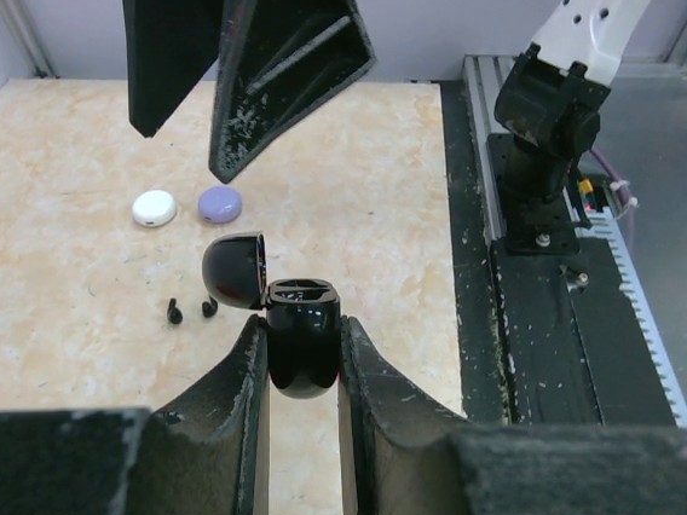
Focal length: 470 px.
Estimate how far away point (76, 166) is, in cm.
61.6
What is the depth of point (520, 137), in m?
0.452
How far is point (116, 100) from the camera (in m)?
0.719
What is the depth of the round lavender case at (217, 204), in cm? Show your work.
Actual size ≈ 4.8 cm
Edges: (198, 204), (241, 204)
Apparent size = 241 - 198 = 43 px
Depth = focal length * actual size / apparent size = 470 * 4.8 / 43 = 52.5 cm
